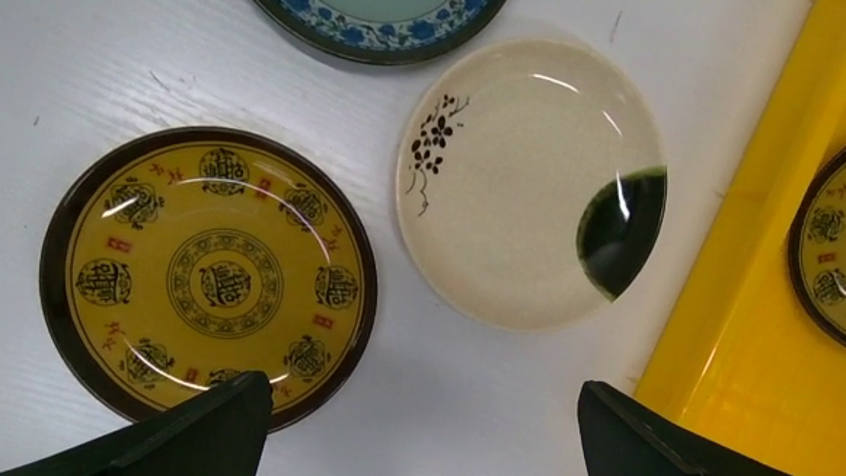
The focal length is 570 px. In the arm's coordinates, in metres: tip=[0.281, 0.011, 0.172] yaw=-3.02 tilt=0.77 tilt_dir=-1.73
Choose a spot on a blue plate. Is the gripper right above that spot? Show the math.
Blue plate: pixel (374, 16)
Going straight down, the gripper lands at: (359, 314)
Offset right in the picture ≈ 0.010 m
Offset up in the picture ≈ 0.145 m
Picture right, in the arm's axes = (cos(yaw), sin(yaw)) = (cos(-3.02), sin(-3.02)) = (-0.993, -0.121)
Picture up, in the arm's axes = (-sin(yaw), cos(yaw)) = (0.121, -0.993)
Move = offset right × picture right + offset up × picture up = 0.010 × (-0.993, -0.121) + 0.145 × (0.121, -0.993) = (0.008, -0.145) m
Goal = tip + move = (0.281, 0.011) + (0.008, -0.145) = (0.289, -0.134) m
Length of the move = √(0.008² + (-0.145)²) = 0.145 m
Lined up (within 0.02 m)? 0.145 ≥ 0.02, so no
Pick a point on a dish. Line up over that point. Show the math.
Dish: pixel (206, 259)
Going straight down, the gripper lands at: (359, 314)
Offset right in the picture ≈ -0.074 m
Offset up in the picture ≈ 0.028 m
Picture right, in the arm's axes = (cos(yaw), sin(yaw)) = (cos(-3.02), sin(-3.02)) = (-0.993, -0.121)
Picture up, in the arm's axes = (-sin(yaw), cos(yaw)) = (0.121, -0.993)
Move = offset right × picture right + offset up × picture up = -0.074 × (-0.993, -0.121) + 0.028 × (0.121, -0.993) = (0.077, -0.019) m
Goal = tip + move = (0.281, 0.011) + (0.077, -0.019) = (0.358, -0.008) m
Length of the move = √(0.077² + (-0.019)²) = 0.079 m
Lined up already (within 0.02 m)? 0.079 ≥ 0.02, so no
